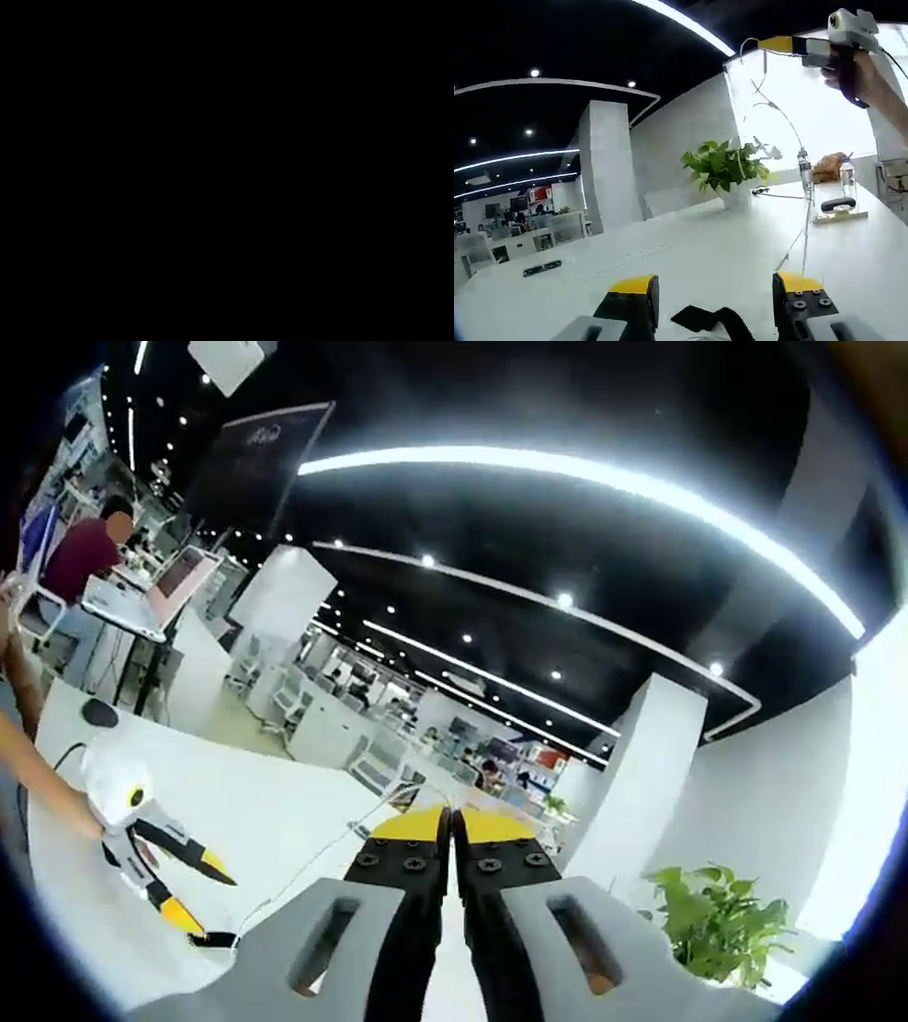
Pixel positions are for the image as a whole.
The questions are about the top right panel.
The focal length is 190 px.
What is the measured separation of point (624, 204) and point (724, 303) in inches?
113.29

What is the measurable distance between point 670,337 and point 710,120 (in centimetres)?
282.1

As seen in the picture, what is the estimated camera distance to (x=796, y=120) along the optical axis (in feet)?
6.263

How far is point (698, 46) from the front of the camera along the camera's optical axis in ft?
7.194

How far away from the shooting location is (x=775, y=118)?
2098mm

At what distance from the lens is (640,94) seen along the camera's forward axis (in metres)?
3.041

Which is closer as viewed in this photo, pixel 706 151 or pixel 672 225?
pixel 672 225

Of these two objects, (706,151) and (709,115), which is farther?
(709,115)

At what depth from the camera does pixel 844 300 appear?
0.099 m

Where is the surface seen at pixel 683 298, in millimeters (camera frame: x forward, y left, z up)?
(207, 2, -166)

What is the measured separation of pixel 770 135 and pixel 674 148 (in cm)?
165.4

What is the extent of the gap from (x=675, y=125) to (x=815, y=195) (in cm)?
278.2

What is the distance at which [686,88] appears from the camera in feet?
9.973

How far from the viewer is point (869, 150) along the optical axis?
1294 millimetres

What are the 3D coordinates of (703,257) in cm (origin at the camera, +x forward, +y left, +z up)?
(33.6, -4.0, -17.0)

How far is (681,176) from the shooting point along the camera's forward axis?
125.21 inches

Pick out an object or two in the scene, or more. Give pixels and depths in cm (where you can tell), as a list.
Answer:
- long white table [685,257]: 35.3 cm
- potted plant [725,169]: 83.1 cm
- bright window [819,107]
- white pillar [609,164]: 281.7 cm
- black ceiling [597,45]

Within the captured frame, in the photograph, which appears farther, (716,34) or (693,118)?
(693,118)
